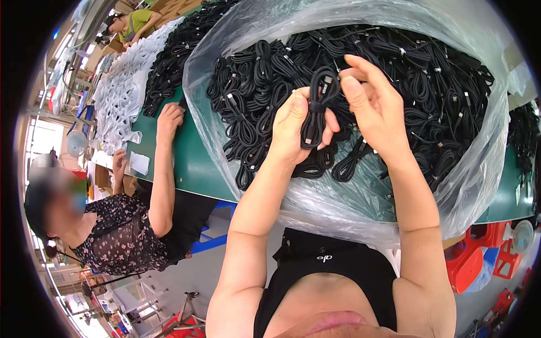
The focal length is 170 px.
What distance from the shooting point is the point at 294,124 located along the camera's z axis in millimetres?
213

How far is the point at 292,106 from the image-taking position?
21.5 cm

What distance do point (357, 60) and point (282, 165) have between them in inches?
7.05

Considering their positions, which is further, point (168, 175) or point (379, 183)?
point (168, 175)

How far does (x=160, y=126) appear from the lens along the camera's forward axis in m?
0.384

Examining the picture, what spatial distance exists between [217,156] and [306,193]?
0.659 ft

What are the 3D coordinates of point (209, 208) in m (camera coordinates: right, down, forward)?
(-0.286, 0.135, 0.608)

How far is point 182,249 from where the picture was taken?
1.827 feet

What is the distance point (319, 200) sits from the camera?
33.1 cm

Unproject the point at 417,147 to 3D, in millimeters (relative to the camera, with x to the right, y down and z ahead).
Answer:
(252, -50, 254)

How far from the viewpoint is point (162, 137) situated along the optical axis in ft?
1.272

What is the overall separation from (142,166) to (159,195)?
224 mm

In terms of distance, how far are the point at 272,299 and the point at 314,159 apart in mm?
264

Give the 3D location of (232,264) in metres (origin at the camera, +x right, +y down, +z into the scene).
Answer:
(-0.093, 0.163, 0.269)

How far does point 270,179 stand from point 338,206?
0.150 m

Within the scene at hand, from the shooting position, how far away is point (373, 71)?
0.476 feet

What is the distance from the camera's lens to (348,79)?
0.466 ft

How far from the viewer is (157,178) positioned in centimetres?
38.3

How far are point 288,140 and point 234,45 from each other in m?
0.320
